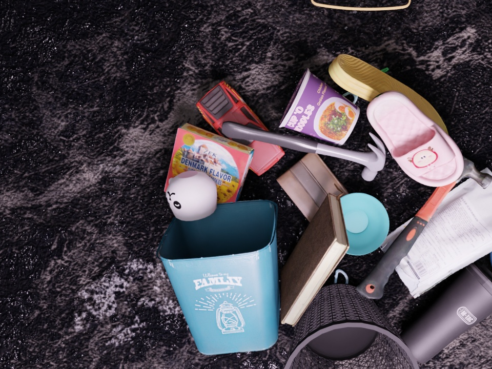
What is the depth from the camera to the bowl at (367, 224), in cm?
93.0
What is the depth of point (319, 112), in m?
0.822
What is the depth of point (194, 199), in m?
0.830
